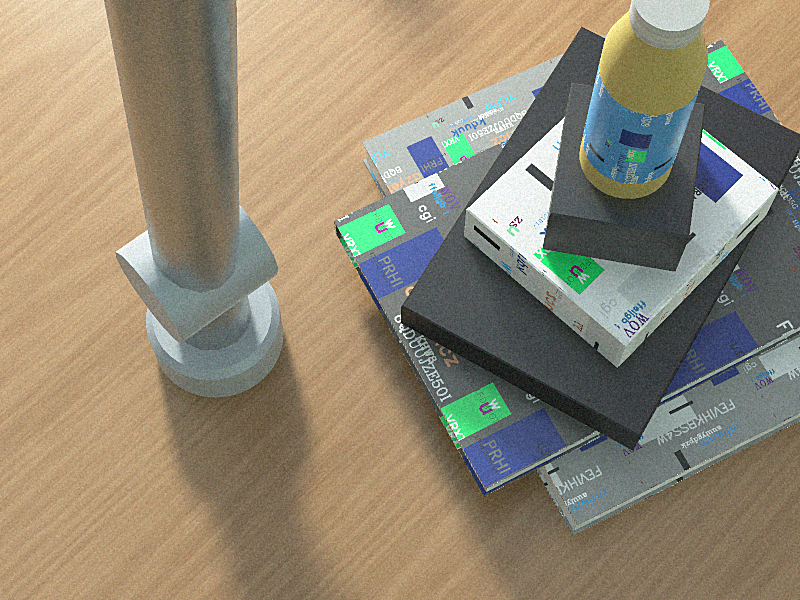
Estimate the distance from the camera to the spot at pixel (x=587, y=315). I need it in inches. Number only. 29.0
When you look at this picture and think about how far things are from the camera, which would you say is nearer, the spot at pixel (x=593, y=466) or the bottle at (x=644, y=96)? bottle at (x=644, y=96)
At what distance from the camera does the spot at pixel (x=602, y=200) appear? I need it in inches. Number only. 28.1
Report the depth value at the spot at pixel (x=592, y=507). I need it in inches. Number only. 30.3
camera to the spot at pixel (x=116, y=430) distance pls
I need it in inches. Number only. 31.8
